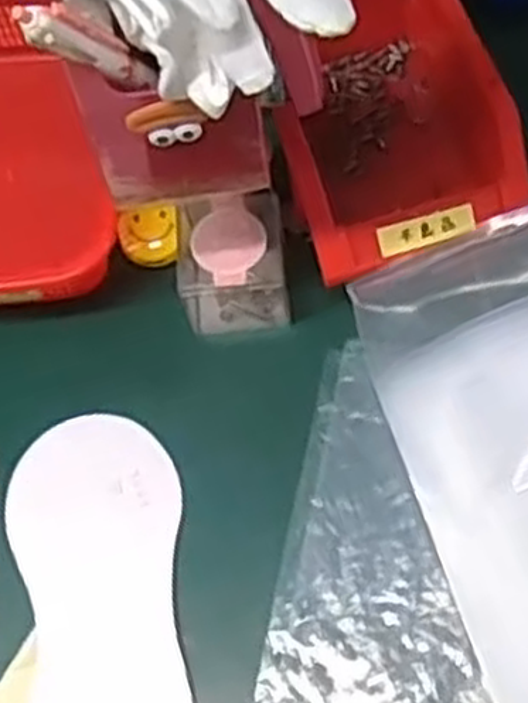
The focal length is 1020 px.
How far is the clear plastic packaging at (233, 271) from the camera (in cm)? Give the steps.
Opposite edges: (234, 195), (234, 333)
Actual span: about 7.6 cm
Apparent span = 333 - 195 = 138 px
Depth = focal length * actual span / apparent span = 1020 * 7.6 / 138 = 56.2 cm
